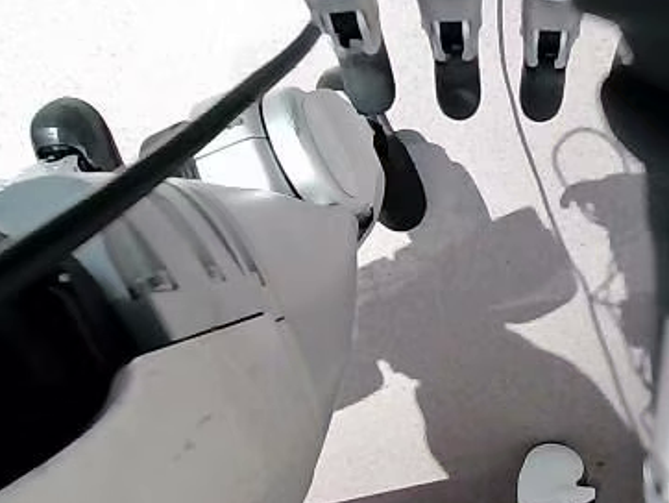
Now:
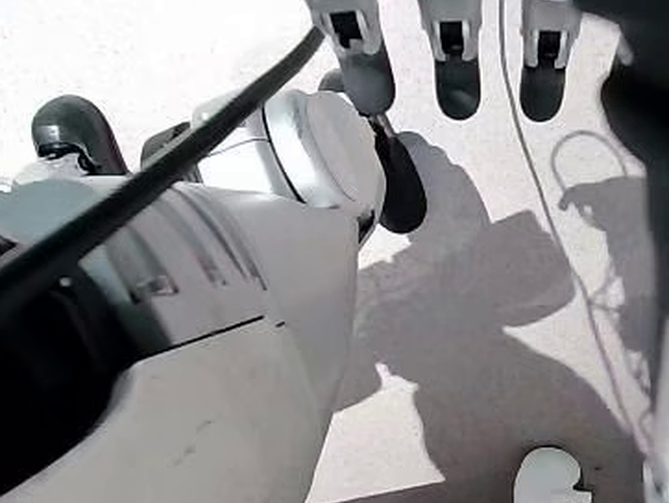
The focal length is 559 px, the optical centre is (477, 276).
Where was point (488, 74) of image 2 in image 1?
[488, 72]
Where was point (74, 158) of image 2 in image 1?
[73, 160]
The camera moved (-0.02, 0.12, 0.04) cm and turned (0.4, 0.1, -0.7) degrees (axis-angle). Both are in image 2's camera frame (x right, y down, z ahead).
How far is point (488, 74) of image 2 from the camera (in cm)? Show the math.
Same point in image 1: (488, 72)
Lens distortion: small
Without the rotation = (488, 72) rotated by (-0.4, -0.1, 0.7) degrees = (489, 77)
Parallax in y = 77 − 74 = 3 px, too small to triangulate
Depth ≈ 64.8 cm
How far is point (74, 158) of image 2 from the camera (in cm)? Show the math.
Same point in image 1: (73, 160)
Lens distortion: too large to triangulate
Depth ≈ 58.8 cm
